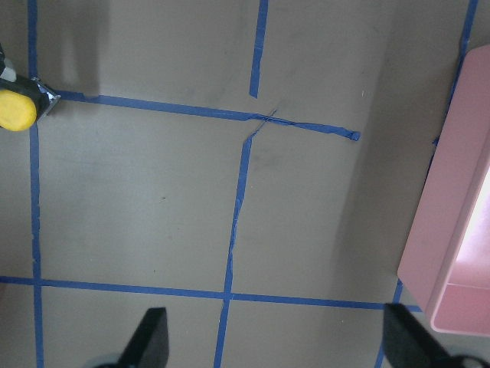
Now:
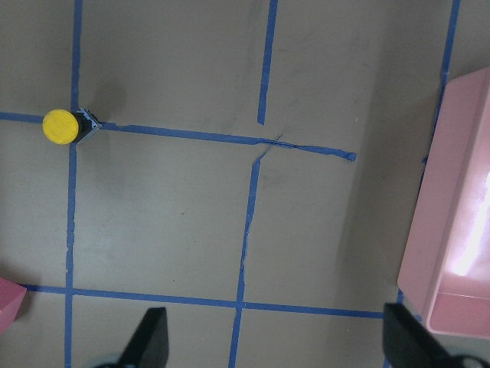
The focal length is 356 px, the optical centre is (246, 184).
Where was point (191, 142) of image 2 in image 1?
[173, 116]
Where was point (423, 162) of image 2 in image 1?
[434, 144]
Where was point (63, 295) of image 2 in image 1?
[31, 286]
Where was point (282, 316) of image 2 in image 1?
[272, 307]
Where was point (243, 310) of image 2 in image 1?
[231, 301]
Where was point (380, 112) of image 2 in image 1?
[390, 85]
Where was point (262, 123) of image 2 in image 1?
[254, 95]
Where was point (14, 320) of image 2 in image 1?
out of view
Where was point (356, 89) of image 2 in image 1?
[364, 57]
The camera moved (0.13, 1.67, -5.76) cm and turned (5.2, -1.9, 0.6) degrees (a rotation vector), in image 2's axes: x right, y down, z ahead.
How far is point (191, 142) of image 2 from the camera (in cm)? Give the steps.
Match in image 1: (173, 116)
Lens distortion: small
With the camera's turn undone = (173, 116) rotated by (-5.2, 1.9, -0.6) degrees = (186, 150)
Disparity in y = 150 - 142 = 8 px, too small to triangulate
Estimated depth ~ 48.0 cm
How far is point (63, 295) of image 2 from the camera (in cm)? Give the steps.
Match in image 1: (31, 286)
Lens distortion: small
With the camera's turn undone = (31, 286) rotated by (-5.2, 1.9, -0.6) degrees = (42, 322)
Disparity in y = 322 - 295 = 27 px
Pixels from centre = 322 - 184 = 138 px
Depth = (focal length * move down - pixels from centre * move ahead) / disparity = (356 * 1.67 - 138 * (-5.76)) / 27 = (594.52 - (-794.88)) / 27 = 1389.4 / 27 = 51.5 cm
